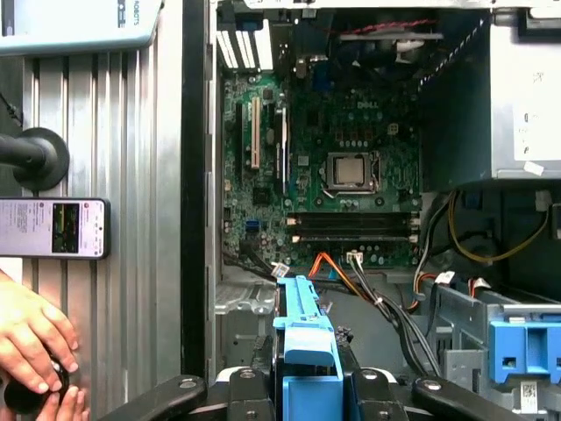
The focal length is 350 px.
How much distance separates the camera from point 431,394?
0.327 ft

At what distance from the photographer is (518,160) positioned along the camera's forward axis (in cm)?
28.7

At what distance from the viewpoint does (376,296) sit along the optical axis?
1.231 feet

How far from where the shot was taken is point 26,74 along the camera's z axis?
1.503 ft

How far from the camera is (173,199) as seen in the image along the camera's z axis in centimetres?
45.0

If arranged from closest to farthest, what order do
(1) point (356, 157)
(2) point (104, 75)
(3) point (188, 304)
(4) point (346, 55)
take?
(3) point (188, 304) → (4) point (346, 55) → (1) point (356, 157) → (2) point (104, 75)

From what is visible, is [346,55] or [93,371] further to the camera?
[93,371]

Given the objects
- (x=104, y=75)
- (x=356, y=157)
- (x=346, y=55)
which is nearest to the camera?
(x=346, y=55)

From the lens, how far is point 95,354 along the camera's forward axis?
451 mm

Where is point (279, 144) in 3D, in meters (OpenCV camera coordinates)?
(-0.002, -0.073, 0.363)

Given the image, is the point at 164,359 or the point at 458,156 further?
the point at 164,359

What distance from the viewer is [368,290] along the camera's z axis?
374 mm

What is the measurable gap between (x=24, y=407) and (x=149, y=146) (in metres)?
0.348

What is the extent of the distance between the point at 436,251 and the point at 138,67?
1.488ft

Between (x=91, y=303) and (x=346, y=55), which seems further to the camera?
(x=91, y=303)

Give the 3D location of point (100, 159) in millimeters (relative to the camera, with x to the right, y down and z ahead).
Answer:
(-237, -73, 453)

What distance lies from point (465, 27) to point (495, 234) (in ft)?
0.830

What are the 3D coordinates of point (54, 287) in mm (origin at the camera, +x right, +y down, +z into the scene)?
(-298, 96, 452)

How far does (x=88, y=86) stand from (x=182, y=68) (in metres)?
0.256

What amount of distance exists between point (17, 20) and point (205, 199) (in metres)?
0.388

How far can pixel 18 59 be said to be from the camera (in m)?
0.460

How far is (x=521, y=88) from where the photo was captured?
28.7cm

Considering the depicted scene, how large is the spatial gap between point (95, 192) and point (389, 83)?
0.404 m
